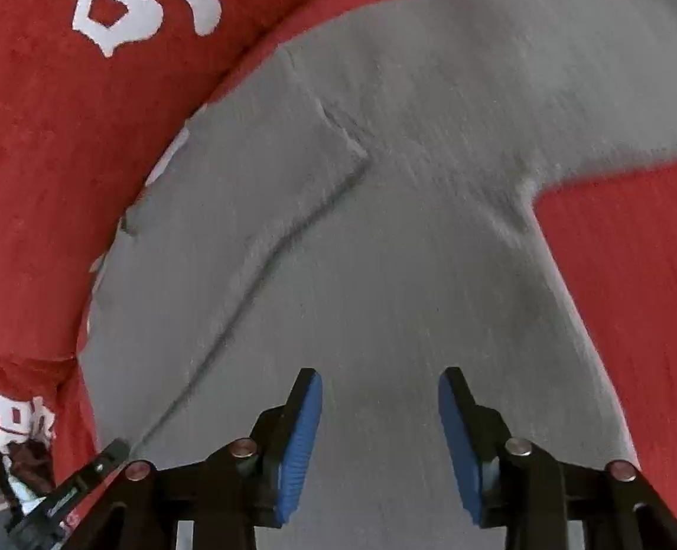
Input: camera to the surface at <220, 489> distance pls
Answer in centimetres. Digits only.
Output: 6
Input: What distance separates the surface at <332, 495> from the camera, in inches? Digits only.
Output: 6
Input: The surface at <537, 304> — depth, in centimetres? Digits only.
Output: 12
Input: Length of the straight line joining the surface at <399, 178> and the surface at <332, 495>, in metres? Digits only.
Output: 0.15
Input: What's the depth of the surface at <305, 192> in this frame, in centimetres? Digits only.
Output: 18
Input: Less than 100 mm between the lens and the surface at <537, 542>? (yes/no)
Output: yes
